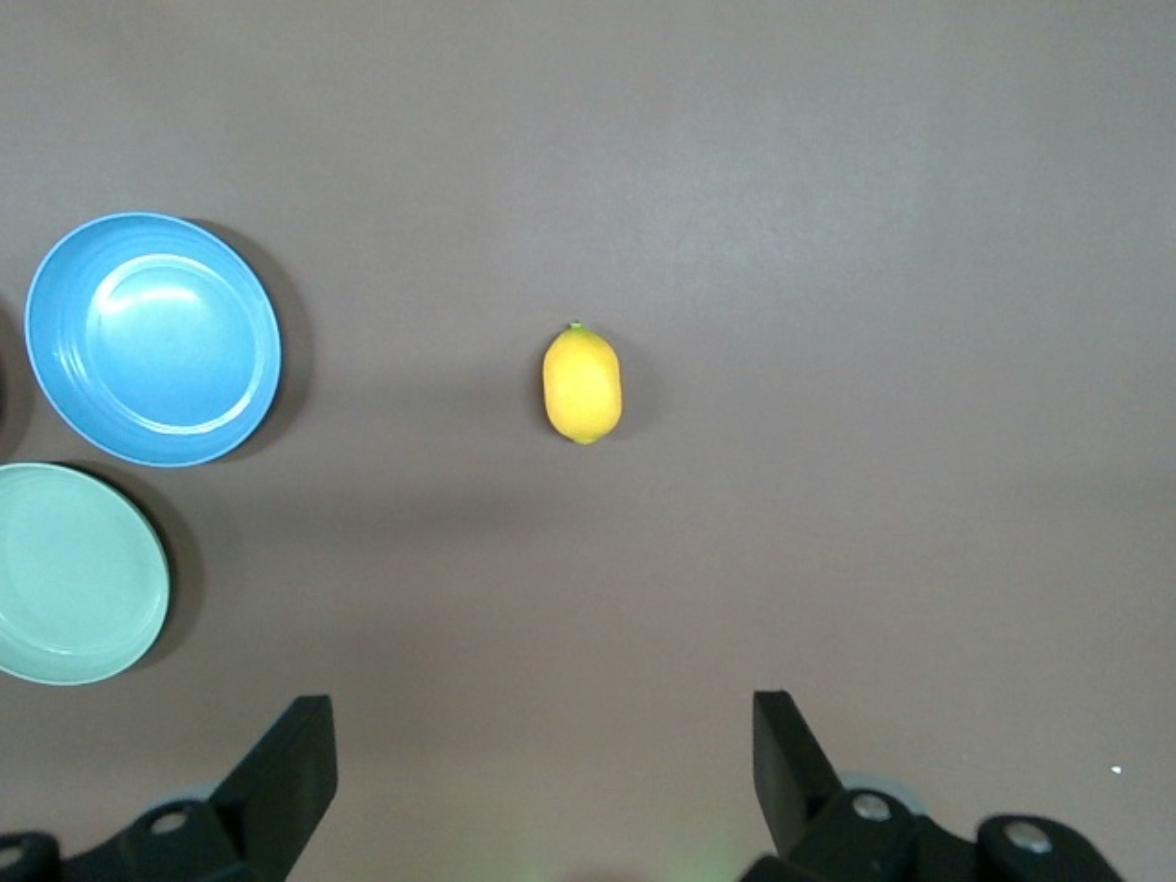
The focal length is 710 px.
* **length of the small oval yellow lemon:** 9.2 cm
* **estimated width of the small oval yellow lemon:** 5.5 cm
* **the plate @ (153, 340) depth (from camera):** 55.5 cm
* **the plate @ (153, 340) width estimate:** 19.1 cm
